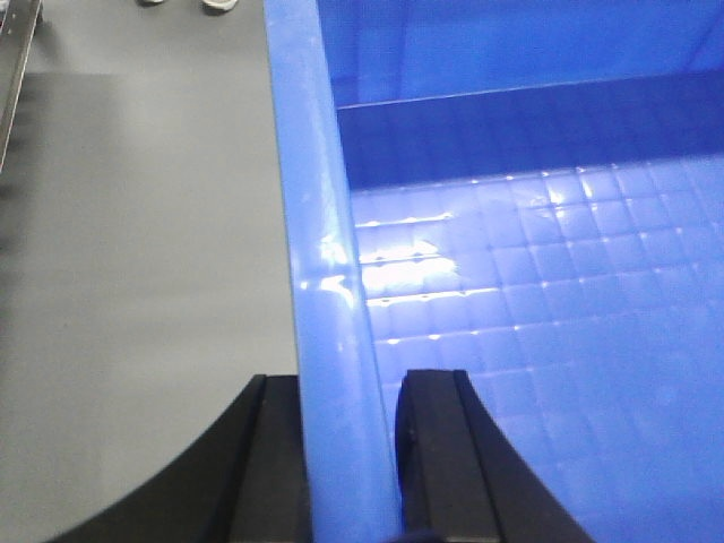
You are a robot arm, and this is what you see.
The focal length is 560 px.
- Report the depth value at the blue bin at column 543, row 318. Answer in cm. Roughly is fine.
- 27 centimeters
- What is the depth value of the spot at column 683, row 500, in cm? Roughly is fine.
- 27 centimeters
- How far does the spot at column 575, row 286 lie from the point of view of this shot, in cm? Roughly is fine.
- 28 centimeters
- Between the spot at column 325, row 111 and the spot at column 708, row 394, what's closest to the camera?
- the spot at column 325, row 111
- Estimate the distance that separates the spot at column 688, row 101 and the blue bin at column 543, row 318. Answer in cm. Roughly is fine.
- 18 centimeters
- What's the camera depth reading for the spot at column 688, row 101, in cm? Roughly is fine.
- 34 centimeters
